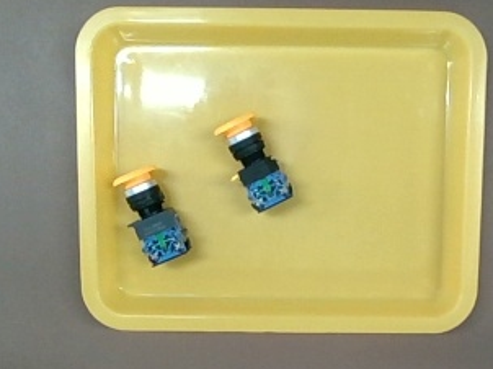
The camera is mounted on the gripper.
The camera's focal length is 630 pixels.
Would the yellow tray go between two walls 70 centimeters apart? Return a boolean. true
